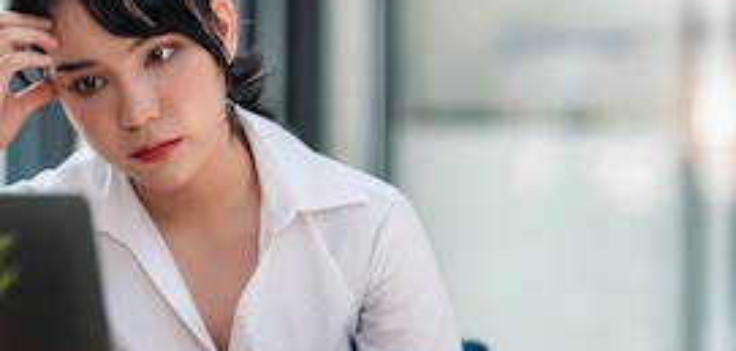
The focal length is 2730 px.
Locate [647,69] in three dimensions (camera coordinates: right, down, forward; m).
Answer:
(0.79, -0.30, 7.72)

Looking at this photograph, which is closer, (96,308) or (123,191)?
(96,308)

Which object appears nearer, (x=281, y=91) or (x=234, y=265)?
(x=234, y=265)

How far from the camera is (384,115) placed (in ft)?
25.3

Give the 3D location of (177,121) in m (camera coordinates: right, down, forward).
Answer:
(-0.18, -0.05, 2.63)

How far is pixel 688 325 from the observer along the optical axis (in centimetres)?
775

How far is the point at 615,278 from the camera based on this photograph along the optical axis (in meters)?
7.75

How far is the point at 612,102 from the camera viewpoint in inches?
304

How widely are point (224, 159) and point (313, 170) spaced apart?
93mm

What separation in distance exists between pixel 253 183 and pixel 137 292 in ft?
0.66

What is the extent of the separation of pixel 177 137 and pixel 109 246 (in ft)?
0.46

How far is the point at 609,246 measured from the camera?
7.73m

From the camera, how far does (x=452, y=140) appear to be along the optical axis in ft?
25.4

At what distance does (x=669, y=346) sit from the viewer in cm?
774

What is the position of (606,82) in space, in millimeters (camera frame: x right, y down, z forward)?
(678, -262, 7718)

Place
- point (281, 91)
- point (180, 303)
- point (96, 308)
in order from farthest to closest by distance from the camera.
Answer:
point (281, 91)
point (180, 303)
point (96, 308)

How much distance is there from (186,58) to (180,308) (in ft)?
0.79

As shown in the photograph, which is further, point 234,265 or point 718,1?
point 718,1

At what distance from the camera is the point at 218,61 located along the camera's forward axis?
106 inches

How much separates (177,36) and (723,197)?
17.2 ft

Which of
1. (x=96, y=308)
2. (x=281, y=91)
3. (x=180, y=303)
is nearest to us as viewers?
(x=96, y=308)

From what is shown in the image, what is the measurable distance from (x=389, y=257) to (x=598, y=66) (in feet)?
16.4

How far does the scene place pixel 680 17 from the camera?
771cm
